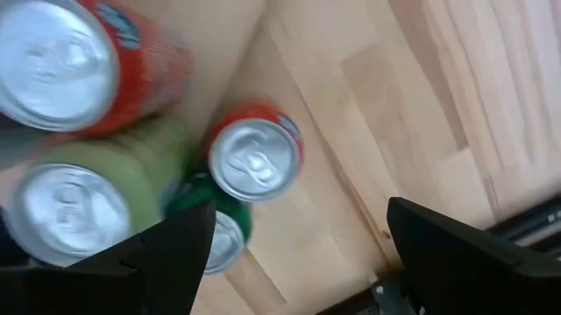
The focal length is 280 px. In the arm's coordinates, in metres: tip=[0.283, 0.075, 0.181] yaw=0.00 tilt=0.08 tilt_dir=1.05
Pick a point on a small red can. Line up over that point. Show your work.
Small red can: pixel (254, 157)
Going straight down, the gripper lands at: (291, 156)
Error right in the picture ~ -0.023 m
Error up in the picture ~ 0.000 m
Picture right, in the arm's axes = (cos(yaw), sin(yaw)) = (cos(0.00), sin(0.00)) = (1.000, 0.000)
Picture up, in the arm's axes = (-sin(yaw), cos(yaw)) = (0.000, 1.000)
Move = error right * picture right + error up * picture up = -0.023 * (1.000, 0.000) + 0.000 * (0.000, 1.000) = (-0.023, 0.000) m
New position = tip + move = (0.283, 0.075) + (-0.023, 0.000) = (0.260, 0.075) m
Length of the move = sqrt((-0.023)**2 + 0.000**2) = 0.023 m
Lined up already (within 0.02 m)? 0.023 >= 0.02, so no
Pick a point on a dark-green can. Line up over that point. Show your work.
Dark-green can: pixel (223, 238)
Going straight down, the gripper lands at: (291, 156)
Error right in the picture ~ -0.044 m
Error up in the picture ~ -0.054 m
Picture right, in the arm's axes = (cos(yaw), sin(yaw)) = (cos(0.00), sin(0.00)) = (1.000, 0.000)
Picture up, in the arm's axes = (-sin(yaw), cos(yaw)) = (0.000, 1.000)
Move = error right * picture right + error up * picture up = -0.044 * (1.000, 0.000) + (-0.054) * (0.000, 1.000) = (-0.044, -0.054) m
New position = tip + move = (0.283, 0.075) + (-0.044, -0.054) = (0.239, 0.021) m
Length of the move = sqrt((-0.044)**2 + (-0.054)**2) = 0.070 m
Lined up already (within 0.02 m)? 0.070 >= 0.02, so no
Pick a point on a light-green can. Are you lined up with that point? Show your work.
Light-green can: pixel (71, 210)
Going straight down, the gripper lands at: (291, 156)
Error right in the picture ~ -0.102 m
Error up in the picture ~ -0.010 m
Picture right, in the arm's axes = (cos(yaw), sin(yaw)) = (cos(0.00), sin(0.00)) = (1.000, 0.000)
Picture up, in the arm's axes = (-sin(yaw), cos(yaw)) = (0.000, 1.000)
Move = error right * picture right + error up * picture up = -0.102 * (1.000, 0.000) + (-0.010) * (0.000, 1.000) = (-0.102, -0.010) m
New position = tip + move = (0.283, 0.075) + (-0.102, -0.010) = (0.181, 0.065) m
Length of the move = sqrt((-0.102)**2 + (-0.010)**2) = 0.102 m
Lined up (within 0.02 m)? 0.102 >= 0.02, so no
